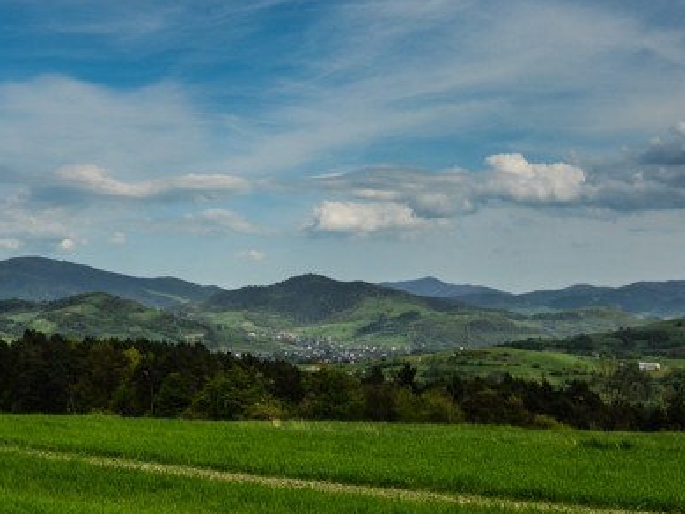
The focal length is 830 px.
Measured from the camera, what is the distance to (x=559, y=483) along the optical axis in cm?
2284

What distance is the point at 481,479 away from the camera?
23726mm

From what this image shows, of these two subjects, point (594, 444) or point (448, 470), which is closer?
point (448, 470)

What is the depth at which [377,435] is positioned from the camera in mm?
37364

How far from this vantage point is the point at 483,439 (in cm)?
3669

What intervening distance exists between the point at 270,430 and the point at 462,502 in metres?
21.0

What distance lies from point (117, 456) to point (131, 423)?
1358 centimetres

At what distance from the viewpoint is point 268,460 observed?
28043 mm

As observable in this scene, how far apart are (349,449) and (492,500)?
1073 centimetres

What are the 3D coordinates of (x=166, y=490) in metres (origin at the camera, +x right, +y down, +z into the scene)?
(-5.00, 6.63, 22.66)

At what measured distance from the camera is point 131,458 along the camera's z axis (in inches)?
1179

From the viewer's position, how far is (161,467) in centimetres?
2815

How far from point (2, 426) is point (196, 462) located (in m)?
16.3

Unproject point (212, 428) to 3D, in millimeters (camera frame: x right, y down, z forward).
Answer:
(-6607, 8720, 40749)

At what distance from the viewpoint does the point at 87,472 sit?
25347 millimetres

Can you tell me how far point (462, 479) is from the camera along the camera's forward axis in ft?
78.6

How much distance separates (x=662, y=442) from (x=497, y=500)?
16880mm

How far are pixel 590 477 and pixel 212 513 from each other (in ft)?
36.9

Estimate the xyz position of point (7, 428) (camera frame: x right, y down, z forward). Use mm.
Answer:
(-16300, 8399, 38605)
